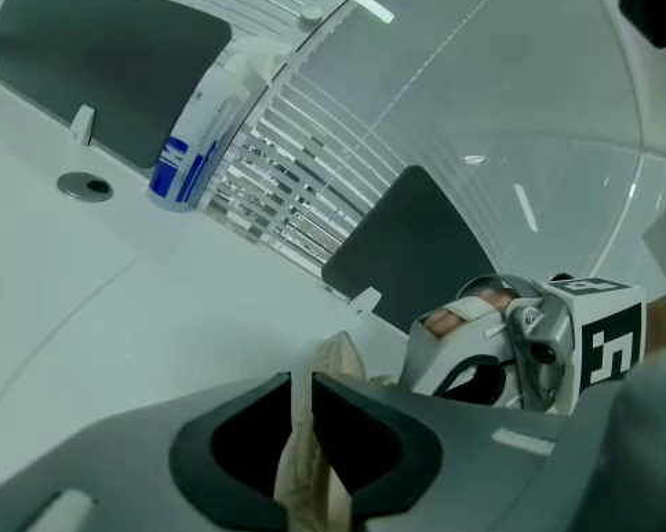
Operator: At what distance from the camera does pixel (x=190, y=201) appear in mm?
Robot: 261 mm
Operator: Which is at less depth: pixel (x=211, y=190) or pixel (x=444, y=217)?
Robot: Pixel (x=211, y=190)
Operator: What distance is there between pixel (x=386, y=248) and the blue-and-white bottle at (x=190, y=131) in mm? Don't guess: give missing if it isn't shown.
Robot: 321 mm
